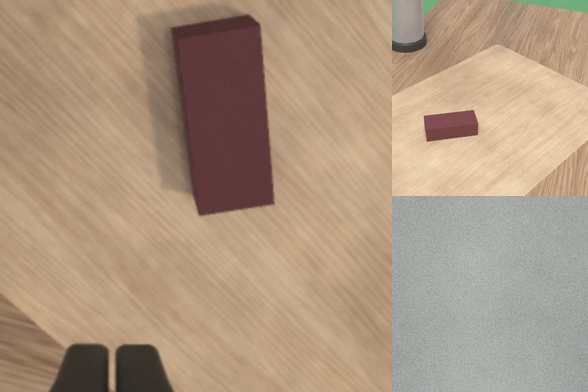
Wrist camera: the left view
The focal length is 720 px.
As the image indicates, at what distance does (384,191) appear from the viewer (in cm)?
39.0

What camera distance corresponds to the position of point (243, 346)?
1.373 feet

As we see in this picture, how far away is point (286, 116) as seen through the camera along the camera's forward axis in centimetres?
36.6

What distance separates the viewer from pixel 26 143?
0.355 metres

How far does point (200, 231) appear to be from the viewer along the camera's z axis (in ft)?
1.267

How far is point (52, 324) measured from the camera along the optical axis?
398 millimetres

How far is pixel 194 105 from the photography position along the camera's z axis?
330 millimetres

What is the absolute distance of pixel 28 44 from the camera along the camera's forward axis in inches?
13.22
